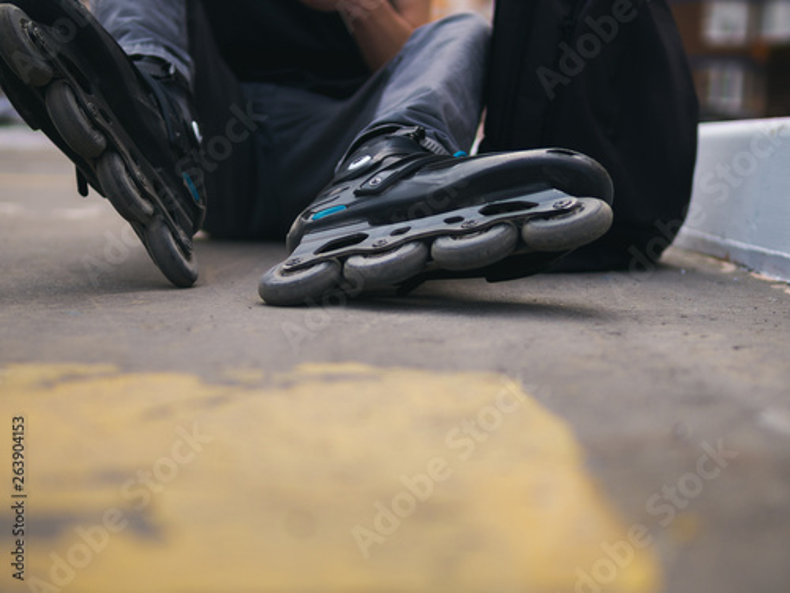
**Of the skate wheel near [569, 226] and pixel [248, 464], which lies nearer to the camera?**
pixel [248, 464]

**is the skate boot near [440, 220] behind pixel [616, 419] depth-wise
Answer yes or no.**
yes

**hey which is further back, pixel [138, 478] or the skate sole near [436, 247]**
the skate sole near [436, 247]

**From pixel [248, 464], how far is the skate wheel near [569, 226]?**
around 36.9 cm

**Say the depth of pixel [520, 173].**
around 102.9 cm

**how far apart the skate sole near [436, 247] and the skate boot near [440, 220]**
around 4.1 cm

